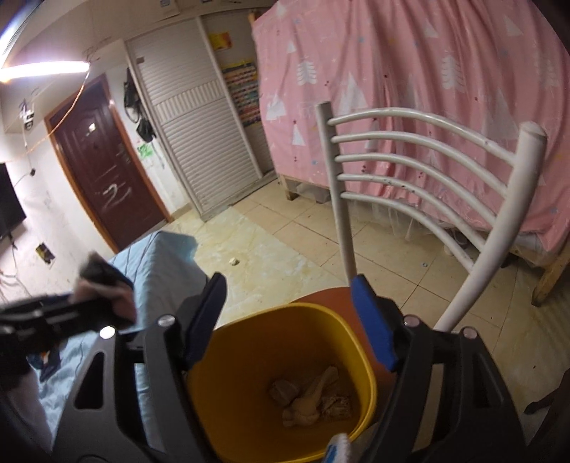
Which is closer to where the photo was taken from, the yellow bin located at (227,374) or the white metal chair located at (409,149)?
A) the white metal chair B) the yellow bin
B
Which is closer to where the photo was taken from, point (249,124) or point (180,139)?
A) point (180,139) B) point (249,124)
A
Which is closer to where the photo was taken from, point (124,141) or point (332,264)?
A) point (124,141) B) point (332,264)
B
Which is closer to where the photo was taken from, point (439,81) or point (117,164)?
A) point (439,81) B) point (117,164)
A
